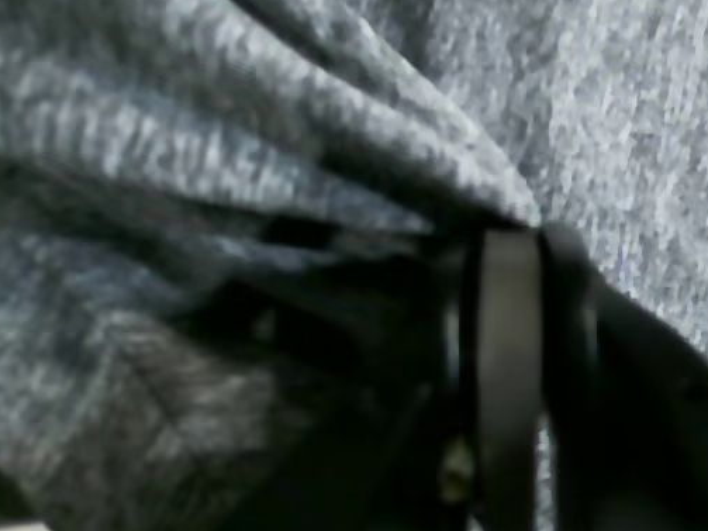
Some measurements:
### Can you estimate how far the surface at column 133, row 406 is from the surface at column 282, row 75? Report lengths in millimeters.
Straight line: 50 mm.

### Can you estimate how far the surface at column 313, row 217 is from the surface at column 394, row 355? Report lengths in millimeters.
Straight line: 34 mm.

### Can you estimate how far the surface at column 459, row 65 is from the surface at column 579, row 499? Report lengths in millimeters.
Straight line: 85 mm.

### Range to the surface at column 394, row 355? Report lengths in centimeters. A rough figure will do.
It's 9 cm away.

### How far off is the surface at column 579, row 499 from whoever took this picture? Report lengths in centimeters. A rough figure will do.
About 9 cm.

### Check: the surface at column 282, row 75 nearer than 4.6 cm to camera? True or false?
false

